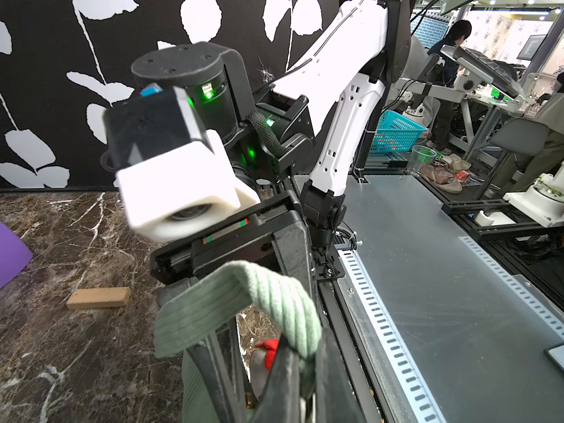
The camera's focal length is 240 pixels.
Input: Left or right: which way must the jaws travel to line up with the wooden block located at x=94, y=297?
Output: Left.
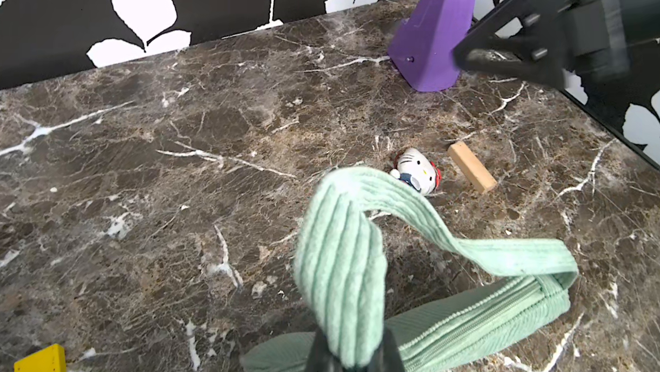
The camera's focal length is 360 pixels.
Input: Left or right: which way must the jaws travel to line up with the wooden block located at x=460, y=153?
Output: Right.
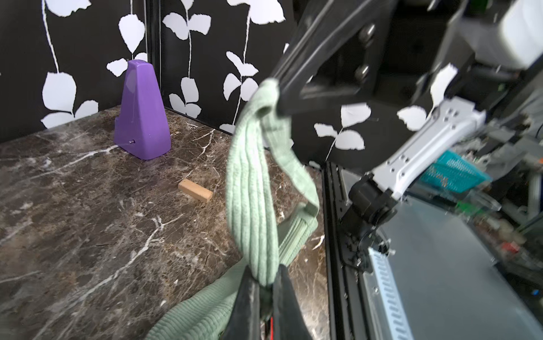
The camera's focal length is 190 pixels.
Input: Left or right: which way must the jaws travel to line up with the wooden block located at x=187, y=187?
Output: Left.
